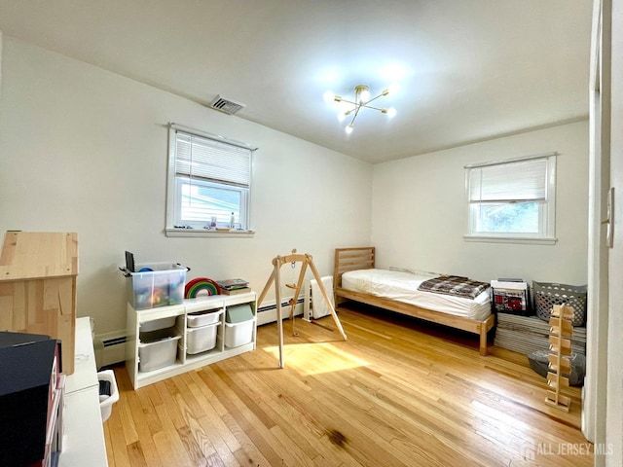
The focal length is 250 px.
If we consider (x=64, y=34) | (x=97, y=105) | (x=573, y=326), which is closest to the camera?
(x=64, y=34)

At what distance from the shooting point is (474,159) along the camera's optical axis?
11.2 feet

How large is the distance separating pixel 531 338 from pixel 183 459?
3117mm

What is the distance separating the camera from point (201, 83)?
220 cm

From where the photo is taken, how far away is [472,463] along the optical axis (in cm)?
133

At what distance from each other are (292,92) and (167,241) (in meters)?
1.84

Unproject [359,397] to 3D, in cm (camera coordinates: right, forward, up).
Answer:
(36, 184, -121)

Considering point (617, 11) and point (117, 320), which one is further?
point (117, 320)

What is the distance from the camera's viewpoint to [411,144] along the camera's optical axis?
354cm

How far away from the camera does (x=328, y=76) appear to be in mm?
2041

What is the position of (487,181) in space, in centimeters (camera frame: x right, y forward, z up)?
(235, 332, 70)

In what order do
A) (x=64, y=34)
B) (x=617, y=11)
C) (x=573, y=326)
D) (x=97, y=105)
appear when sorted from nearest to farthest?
(x=617, y=11)
(x=64, y=34)
(x=97, y=105)
(x=573, y=326)

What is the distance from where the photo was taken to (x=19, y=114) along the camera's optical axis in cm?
176

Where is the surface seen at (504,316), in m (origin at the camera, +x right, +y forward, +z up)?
(2.06, 2.66, -0.89)

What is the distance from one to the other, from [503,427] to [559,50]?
98.6 inches

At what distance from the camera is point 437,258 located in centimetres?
373

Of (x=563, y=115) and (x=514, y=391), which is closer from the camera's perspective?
(x=514, y=391)

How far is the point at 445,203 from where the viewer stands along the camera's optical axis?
12.0ft

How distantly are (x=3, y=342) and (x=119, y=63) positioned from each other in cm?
228

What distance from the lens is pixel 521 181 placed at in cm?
307

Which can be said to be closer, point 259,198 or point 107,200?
point 107,200

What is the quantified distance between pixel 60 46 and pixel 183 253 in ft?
5.86

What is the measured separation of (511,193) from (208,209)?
368cm
